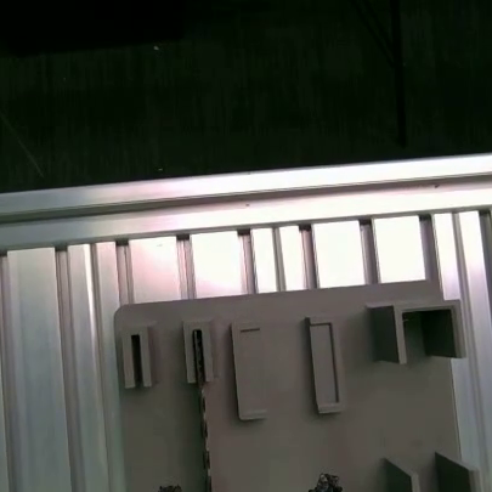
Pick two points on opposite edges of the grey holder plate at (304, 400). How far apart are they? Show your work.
Actual size ~ 20.5 cm
Edge pixels: (126, 451), (455, 424)
Size in the image = sqrt((455 - 126)**2 + (451 - 424)**2) = 330 px
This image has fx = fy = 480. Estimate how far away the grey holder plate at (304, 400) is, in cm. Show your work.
Depth = focal length * actual size / size in the image = 480 * 20.5 / 330 = 29.8 cm
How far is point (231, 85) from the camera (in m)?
1.096
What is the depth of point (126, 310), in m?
0.300
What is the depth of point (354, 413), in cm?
29.8
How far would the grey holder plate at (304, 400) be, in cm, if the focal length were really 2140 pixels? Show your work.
Depth = focal length * actual size / size in the image = 2140 * 20.5 / 330 = 132.9 cm
